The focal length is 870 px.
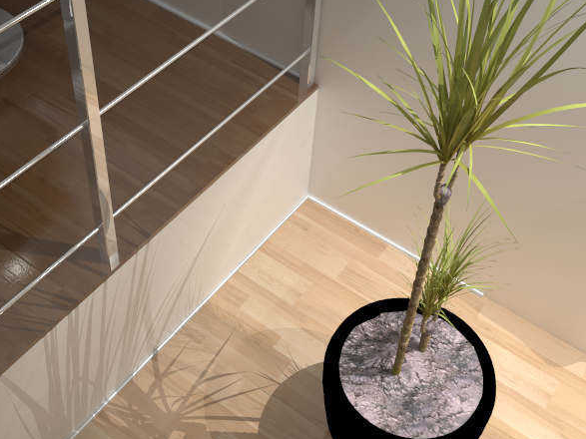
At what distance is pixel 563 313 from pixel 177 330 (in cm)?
102

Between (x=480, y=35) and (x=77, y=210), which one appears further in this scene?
(x=77, y=210)

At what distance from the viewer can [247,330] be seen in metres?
2.38

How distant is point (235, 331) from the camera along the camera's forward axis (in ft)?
7.80

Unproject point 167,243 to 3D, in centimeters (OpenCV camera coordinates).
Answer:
(-30, 6, 208)

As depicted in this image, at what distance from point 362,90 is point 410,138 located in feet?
0.58

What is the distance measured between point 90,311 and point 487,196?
100cm

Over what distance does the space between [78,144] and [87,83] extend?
65cm

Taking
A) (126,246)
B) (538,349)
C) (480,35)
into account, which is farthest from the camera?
(538,349)

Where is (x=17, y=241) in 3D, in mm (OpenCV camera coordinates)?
(-612, 48, 1961)

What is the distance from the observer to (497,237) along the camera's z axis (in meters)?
2.31

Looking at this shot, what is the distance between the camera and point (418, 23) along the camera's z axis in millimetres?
2019

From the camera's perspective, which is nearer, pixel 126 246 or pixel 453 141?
pixel 453 141

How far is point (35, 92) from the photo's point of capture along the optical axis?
2278 millimetres

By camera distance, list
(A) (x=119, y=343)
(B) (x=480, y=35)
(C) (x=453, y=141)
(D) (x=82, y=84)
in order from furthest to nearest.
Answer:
(A) (x=119, y=343) → (D) (x=82, y=84) → (C) (x=453, y=141) → (B) (x=480, y=35)

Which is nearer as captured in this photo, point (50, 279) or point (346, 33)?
point (50, 279)

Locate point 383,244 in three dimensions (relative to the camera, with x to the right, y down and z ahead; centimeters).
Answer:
(27, 7, 260)

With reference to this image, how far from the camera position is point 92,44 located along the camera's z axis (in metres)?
2.42

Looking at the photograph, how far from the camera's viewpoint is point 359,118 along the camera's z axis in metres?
2.35

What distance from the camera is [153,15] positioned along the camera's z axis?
2.52 meters

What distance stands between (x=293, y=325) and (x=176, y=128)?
62 cm

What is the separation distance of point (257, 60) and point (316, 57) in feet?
0.66

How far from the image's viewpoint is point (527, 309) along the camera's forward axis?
7.95 ft
